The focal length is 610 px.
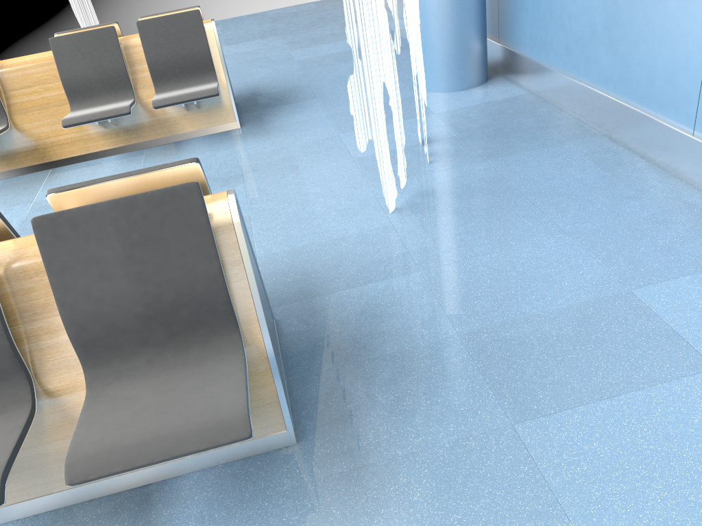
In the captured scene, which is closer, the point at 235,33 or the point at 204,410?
the point at 204,410

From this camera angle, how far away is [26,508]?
77.4 inches

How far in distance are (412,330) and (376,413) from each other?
18.1 inches

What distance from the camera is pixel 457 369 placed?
225 cm

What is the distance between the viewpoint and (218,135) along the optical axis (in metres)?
4.87

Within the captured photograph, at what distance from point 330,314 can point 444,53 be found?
2.92 metres

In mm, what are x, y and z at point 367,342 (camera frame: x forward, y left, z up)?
(2453, -68, -320)

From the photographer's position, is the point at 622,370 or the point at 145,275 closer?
the point at 145,275

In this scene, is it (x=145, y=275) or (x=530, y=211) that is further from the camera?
(x=530, y=211)

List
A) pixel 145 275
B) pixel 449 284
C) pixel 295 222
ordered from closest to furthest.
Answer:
1. pixel 145 275
2. pixel 449 284
3. pixel 295 222

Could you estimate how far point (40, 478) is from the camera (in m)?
1.96

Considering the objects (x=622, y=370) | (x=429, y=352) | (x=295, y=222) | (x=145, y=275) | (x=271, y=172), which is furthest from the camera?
(x=271, y=172)

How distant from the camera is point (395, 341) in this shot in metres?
2.43

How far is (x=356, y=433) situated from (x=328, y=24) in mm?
6941

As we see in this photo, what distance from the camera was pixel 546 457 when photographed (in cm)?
187

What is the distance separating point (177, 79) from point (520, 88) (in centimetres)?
268

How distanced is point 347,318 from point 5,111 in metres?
3.60

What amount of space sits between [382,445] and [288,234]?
5.16ft

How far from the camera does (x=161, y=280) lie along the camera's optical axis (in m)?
1.82

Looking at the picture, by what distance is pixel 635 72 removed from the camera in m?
3.39

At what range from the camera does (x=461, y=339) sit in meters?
2.38

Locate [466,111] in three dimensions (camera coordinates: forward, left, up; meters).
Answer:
(4.49, -0.85, 1.12)

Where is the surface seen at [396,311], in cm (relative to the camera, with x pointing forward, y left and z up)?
(259, -19, -21)
